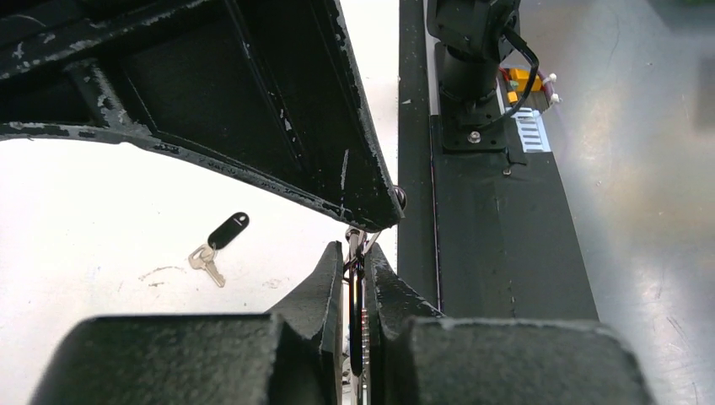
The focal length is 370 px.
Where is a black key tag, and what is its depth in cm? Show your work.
Location: (234, 225)
Endpoints: (211, 246), (246, 214)
Size in the image = √((246 - 211)² + (246 - 214)²) = 47 px
Actual size ≈ 4.7 cm
Depth = focal length × actual size / size in the image = 370 × 4.7 / 47 = 37.0 cm
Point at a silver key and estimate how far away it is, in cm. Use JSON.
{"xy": [201, 256], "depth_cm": 36.4}
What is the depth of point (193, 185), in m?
0.416
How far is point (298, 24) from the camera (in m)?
0.093
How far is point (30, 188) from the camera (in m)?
0.437
